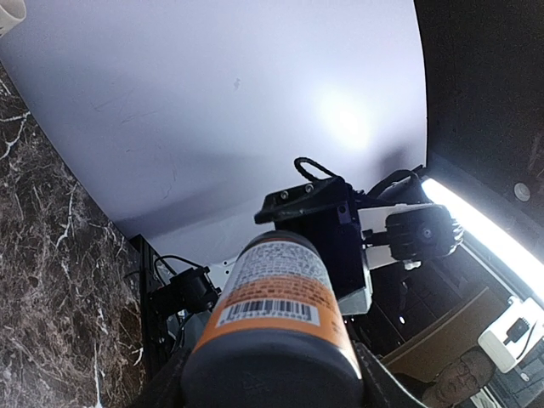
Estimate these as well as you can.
Could you tell me how far apart point (436, 87) and point (457, 155) really are? Spell it out. -> twenty-six inches
is point (483, 179) further away than 200 inches from cam
True or false? -> false
Not the pixel distance, the real one: how far is point (209, 12) from point (226, 110)? Spell it out. -> nine inches
What's the depth of point (219, 92) in this frame? Spell it out. -> twenty-three inches
